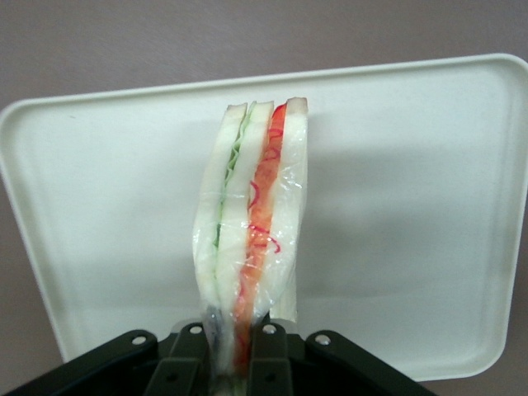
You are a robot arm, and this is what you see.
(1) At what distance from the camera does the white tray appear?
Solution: approximately 25.5 centimetres
